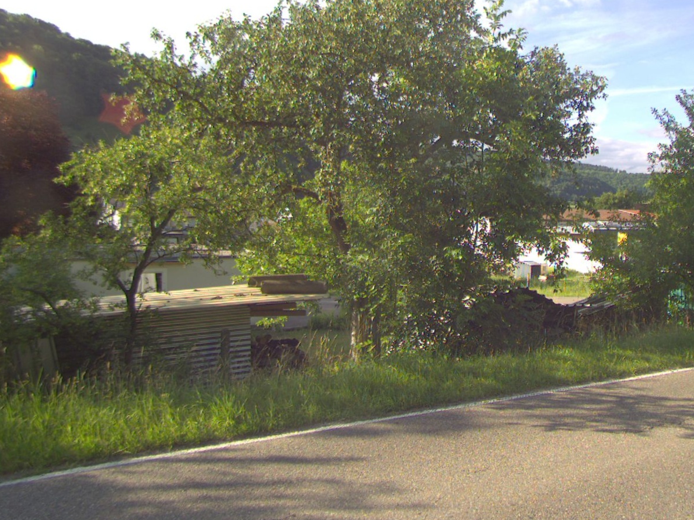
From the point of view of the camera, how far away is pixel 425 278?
8358 millimetres

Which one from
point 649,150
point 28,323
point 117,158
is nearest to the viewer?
point 117,158

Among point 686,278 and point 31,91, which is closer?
point 686,278

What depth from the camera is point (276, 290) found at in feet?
28.4

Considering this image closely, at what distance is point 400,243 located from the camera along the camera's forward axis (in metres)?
8.77

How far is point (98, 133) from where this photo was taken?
580 centimetres

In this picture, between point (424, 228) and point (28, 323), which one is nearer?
point (28, 323)

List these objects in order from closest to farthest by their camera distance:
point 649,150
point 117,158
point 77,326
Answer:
point 117,158
point 77,326
point 649,150

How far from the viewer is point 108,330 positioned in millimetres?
6988

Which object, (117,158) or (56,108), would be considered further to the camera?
(56,108)

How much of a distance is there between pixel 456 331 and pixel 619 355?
90.6 inches

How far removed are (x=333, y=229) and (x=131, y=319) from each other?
4.97 metres

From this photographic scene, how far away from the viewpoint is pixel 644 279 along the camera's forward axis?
11270mm

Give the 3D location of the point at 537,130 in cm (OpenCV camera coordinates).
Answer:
(293, -190, 853)

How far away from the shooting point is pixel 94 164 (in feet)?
18.6

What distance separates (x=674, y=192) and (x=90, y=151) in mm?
12464

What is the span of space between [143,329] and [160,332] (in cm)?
64

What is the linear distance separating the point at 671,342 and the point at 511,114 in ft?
13.3

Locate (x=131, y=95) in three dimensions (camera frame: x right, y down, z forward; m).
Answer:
(-3.23, -2.39, 8.95)

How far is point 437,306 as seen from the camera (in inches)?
350

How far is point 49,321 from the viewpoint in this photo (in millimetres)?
6666

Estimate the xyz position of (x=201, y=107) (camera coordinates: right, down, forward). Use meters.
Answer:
(-2.45, -2.50, 9.96)

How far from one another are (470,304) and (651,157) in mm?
6486
